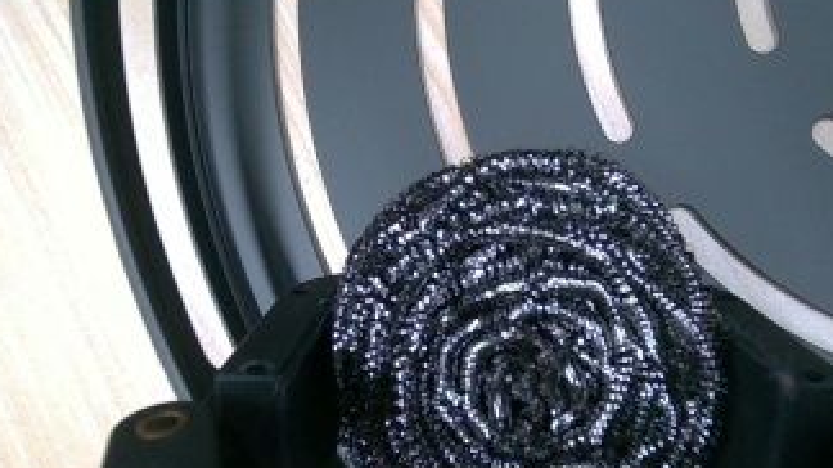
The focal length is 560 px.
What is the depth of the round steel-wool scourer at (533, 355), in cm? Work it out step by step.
Real size ≈ 4.5 cm
Edge pixels: (339, 371), (716, 341)
Size in pixels = sqrt((716 - 339)^2 + (371 - 341)^2) = 378 px
Distance from the camera = focal length * real size / size in pixels = 560 * 4.5 / 378 = 6.7 cm
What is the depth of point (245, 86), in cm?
15.2
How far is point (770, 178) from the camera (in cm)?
13.6
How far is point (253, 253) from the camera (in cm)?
15.0
